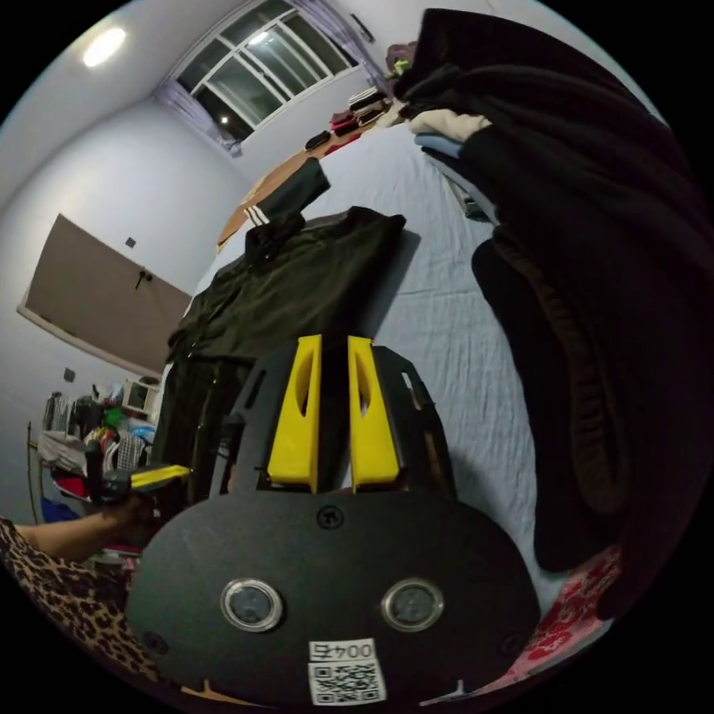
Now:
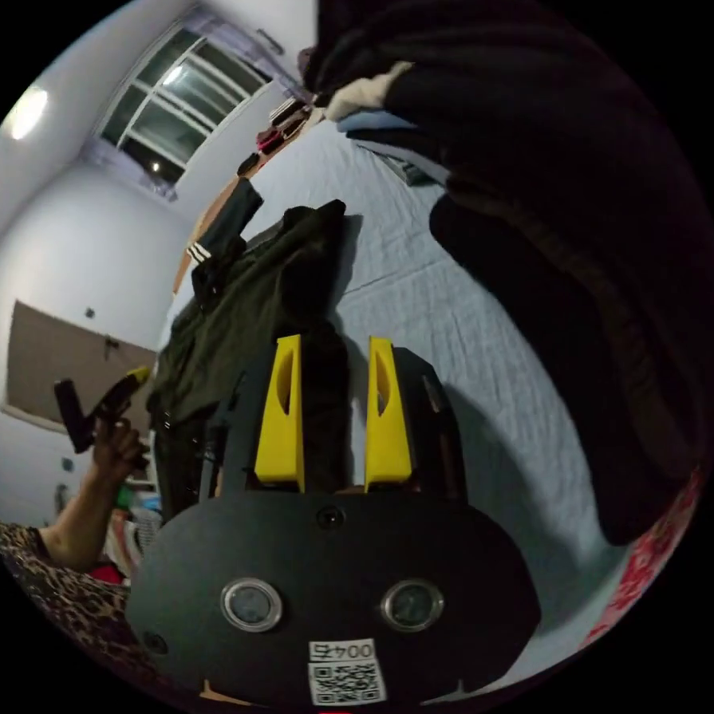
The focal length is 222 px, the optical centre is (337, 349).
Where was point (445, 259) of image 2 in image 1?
[477, 291]
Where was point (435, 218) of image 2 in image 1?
[476, 257]
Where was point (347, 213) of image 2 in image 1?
[406, 227]
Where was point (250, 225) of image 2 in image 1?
[312, 205]
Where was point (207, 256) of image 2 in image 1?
[265, 222]
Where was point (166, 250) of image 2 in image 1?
[219, 203]
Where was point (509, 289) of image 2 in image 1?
[516, 331]
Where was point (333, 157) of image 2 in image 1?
[404, 165]
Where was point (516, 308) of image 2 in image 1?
[518, 347]
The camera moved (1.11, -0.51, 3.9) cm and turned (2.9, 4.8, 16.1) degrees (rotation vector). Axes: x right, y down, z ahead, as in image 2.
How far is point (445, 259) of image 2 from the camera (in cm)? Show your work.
Same point in image 1: (477, 291)
Lens distortion: too large to triangulate
Estimated depth ≈ 17.1 cm
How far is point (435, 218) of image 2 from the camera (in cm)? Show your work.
Same point in image 1: (476, 257)
Lens distortion: too large to triangulate
Estimated depth ≈ 14.5 cm
